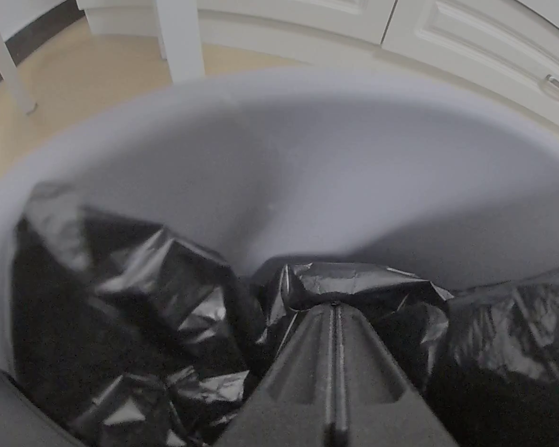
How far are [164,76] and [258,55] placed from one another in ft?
0.657

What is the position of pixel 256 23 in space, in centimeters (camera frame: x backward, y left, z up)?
(-39.6, 6.3, 39.0)

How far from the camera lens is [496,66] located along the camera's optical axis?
0.936 feet

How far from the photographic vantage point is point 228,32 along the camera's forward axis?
431mm

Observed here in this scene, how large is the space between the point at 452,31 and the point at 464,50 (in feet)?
0.153

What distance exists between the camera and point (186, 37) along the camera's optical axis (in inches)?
5.36

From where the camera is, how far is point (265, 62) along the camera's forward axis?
0.446 metres

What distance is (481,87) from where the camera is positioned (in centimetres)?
33.9

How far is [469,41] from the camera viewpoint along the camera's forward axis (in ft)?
0.892

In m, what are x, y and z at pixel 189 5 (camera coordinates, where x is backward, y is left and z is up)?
(-0.116, 0.064, 0.131)

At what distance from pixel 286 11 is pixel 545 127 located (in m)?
0.650

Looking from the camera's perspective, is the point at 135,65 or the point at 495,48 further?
the point at 135,65

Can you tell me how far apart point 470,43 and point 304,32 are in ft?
1.050

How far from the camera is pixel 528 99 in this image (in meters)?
0.302

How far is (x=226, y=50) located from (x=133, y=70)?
204mm

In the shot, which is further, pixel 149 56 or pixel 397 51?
pixel 149 56

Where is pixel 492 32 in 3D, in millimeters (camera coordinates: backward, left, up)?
(-237, -356, 323)

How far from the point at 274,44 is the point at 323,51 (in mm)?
106

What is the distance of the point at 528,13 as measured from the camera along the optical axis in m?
0.171

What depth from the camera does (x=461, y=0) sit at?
21.9 cm

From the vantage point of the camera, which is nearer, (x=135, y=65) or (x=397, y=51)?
(x=397, y=51)
